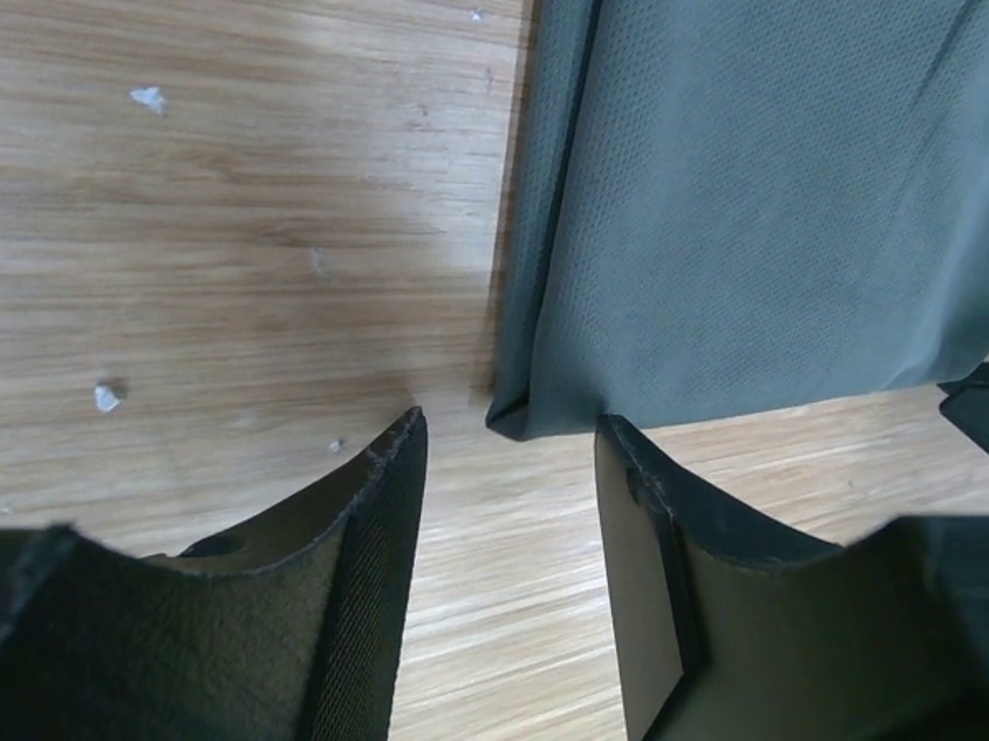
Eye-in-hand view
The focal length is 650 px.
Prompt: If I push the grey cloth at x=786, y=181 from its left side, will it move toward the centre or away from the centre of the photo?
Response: away from the centre

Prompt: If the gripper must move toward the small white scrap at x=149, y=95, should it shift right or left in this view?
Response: left

